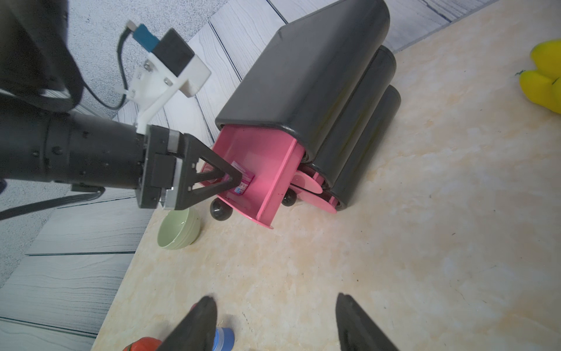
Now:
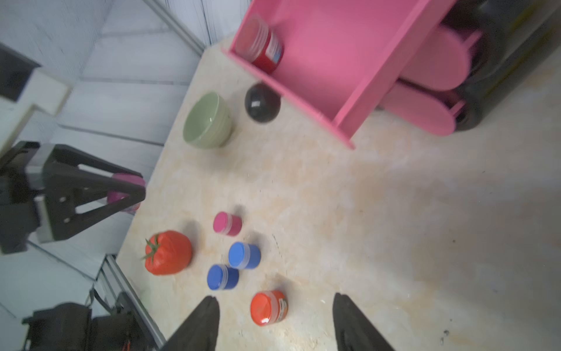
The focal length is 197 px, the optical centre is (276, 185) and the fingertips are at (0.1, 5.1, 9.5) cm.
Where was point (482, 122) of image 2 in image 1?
[350, 204]
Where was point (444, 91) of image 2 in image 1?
[320, 193]
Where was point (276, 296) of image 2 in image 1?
out of view
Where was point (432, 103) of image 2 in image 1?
[319, 199]
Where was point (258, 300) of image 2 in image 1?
out of view
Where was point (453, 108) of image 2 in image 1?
[330, 200]
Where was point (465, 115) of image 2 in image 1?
[340, 202]
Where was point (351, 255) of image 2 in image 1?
[301, 311]
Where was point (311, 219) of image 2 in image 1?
[270, 290]
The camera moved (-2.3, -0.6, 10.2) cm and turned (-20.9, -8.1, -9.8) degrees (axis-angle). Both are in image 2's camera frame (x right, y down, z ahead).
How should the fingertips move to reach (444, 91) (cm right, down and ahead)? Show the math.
Match in image 1: (320, 193)
Lens distortion: small
With the camera's turn undone = (320, 193) rotated by (20.9, 8.1, 9.8) degrees = (358, 129)
Parallax in x = 358 − 444 = -86 px
Pixels from centre = 358 − 276 = 82 px
Depth = (focal length × move right − pixels from centre × move ahead) / parallax = (197 × (-2.3) − 82 × 10.2) / (-86) = (-453.1 − 836.4) / (-86) = -1289.5 / (-86) = 15.0 cm
Right of the camera ≈ 12.8 cm
Down from the camera ≈ -6.7 cm
From the fingertips = (right, down, depth) − fingertips = (12.8, -6.7, 15.0) − (0.1, 5.1, 9.5) = (12.7, -11.8, 5.5) cm
Between the fingers? no
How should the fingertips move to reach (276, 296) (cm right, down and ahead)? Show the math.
Match in image 1: out of view, so can't triangulate
Depth ≈ 22.7 cm
Right of the camera ≈ 0.0 cm
Down from the camera ≈ 11.9 cm
From the fingertips = (right, down, depth) − fingertips = (0.0, 11.9, 22.7) − (0.1, 5.1, 9.5) = (-0.1, 6.8, 13.2) cm
Between the fingers? no
